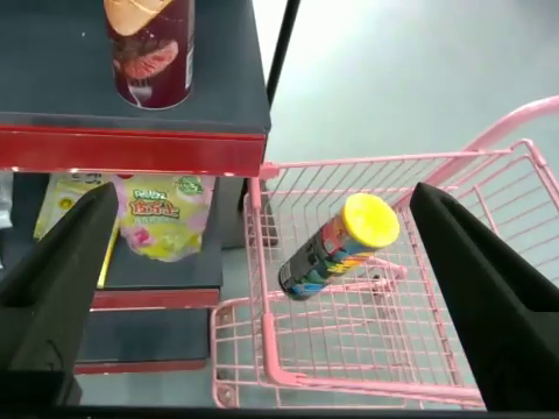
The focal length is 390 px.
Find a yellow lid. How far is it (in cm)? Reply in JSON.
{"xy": [369, 217], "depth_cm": 44.1}
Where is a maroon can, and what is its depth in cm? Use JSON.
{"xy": [153, 23], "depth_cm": 24.8}
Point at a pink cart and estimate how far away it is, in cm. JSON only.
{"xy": [356, 348], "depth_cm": 113.5}
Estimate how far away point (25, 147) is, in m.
0.31
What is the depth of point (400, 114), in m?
1.67
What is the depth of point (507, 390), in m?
0.08
